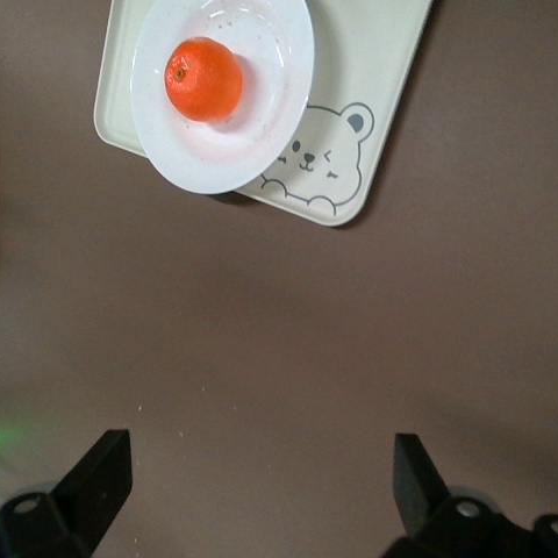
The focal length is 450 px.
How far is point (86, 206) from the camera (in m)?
0.60
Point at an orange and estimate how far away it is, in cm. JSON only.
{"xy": [204, 72], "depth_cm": 41.2}
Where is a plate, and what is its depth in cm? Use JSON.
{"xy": [206, 157], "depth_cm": 47.6}
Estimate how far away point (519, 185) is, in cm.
34.3
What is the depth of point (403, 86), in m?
0.38
